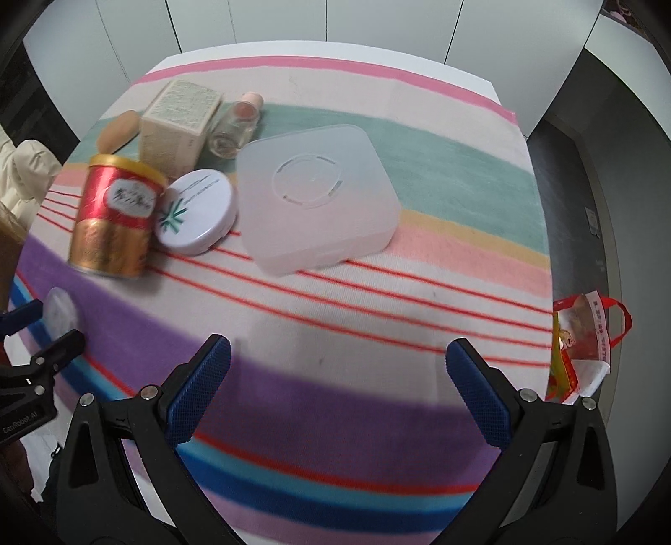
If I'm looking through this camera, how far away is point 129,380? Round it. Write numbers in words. eleven centimetres
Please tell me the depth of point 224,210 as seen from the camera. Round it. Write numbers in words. fourteen centimetres
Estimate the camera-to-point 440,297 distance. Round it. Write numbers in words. thirteen centimetres
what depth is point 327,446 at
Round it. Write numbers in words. eleven centimetres
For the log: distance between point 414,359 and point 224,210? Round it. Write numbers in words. thirteen centimetres
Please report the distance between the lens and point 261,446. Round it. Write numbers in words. ten centimetres
